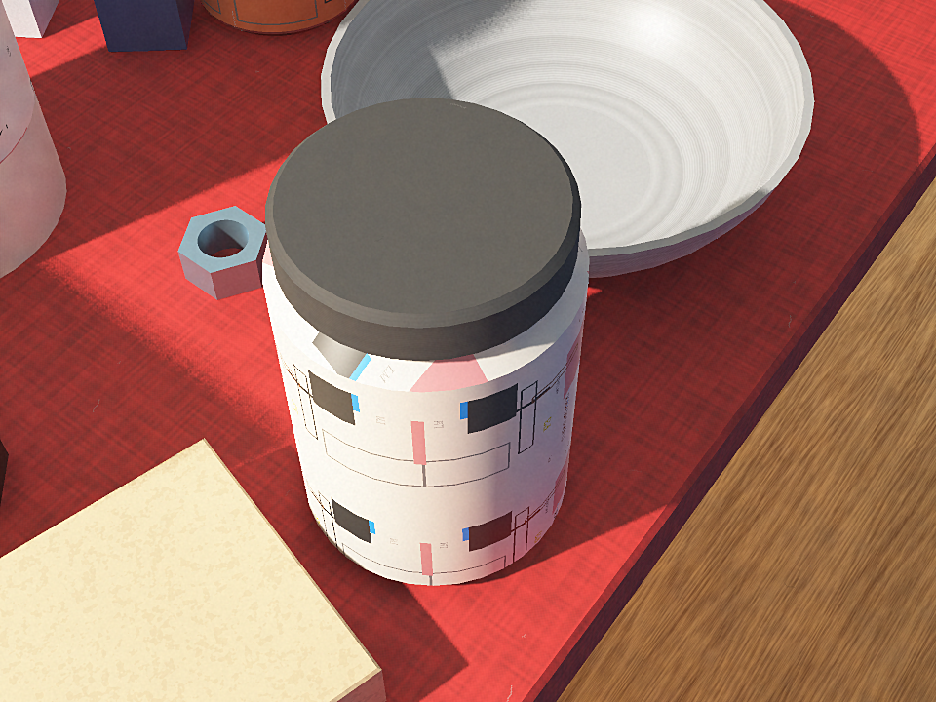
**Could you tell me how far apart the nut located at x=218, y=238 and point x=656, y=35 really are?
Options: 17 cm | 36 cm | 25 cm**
17 cm

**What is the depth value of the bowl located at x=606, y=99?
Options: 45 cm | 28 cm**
45 cm

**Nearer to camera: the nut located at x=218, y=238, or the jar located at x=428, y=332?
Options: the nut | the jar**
the jar

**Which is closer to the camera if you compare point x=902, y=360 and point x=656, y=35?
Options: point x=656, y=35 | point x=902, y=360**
point x=656, y=35

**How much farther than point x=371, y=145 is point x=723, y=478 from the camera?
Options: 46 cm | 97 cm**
97 cm

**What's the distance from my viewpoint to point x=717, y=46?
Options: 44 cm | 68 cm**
44 cm

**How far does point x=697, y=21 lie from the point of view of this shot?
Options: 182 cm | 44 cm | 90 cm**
44 cm

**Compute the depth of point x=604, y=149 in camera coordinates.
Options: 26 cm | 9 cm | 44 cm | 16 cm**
44 cm

